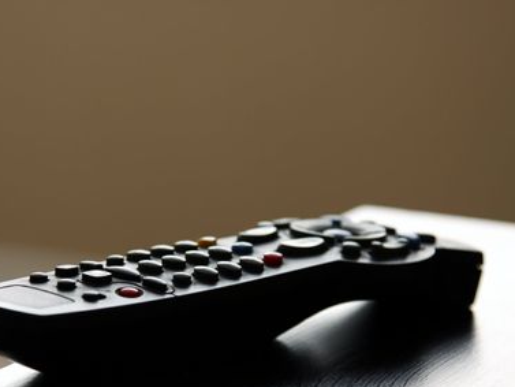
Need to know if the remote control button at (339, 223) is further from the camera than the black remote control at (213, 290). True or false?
True.
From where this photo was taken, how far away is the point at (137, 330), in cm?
53.1
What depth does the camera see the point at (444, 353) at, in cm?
58.1
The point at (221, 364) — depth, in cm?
55.5
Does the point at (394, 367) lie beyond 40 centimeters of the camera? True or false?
True.
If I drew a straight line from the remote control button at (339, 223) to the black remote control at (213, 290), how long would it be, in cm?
11.7
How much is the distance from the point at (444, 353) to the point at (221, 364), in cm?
7.9
